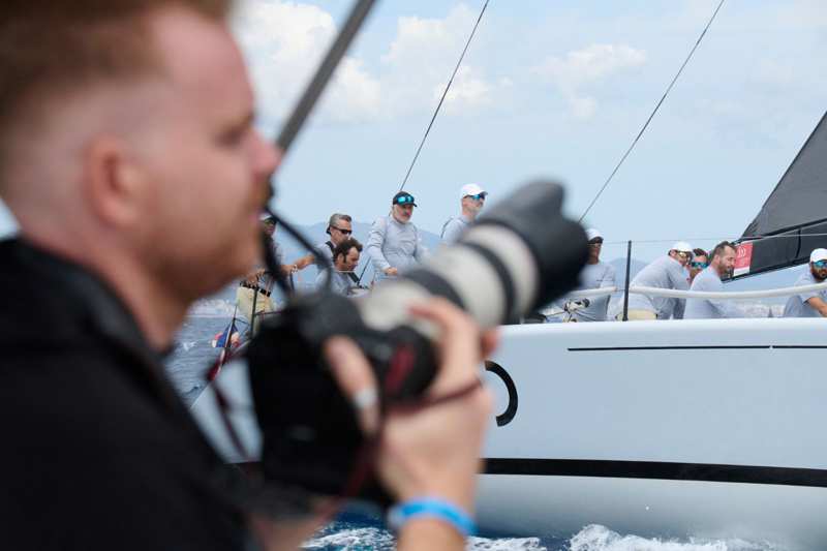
depth from camera for the blue wristband located at column 431, row 512 ~1.30 metres
How far into the scene is the black dslr camera located at column 387, row 334, counting from the camera? ~1.32 metres
How far does the point at column 267, row 353 lie from the point of view of this shot? ~1.33 metres
Using depth, how far is the blue wristband located at column 431, row 512 from the black dslr camera located at column 387, row 334? ~0.14 metres
From this vantage point, how far off is the point at column 475, row 271? ~1.37 metres
depth of the point at column 34, row 263 ~1.28 metres
Tell me the distance from the viewpoint to the point at column 190, row 253. ~1.30 metres
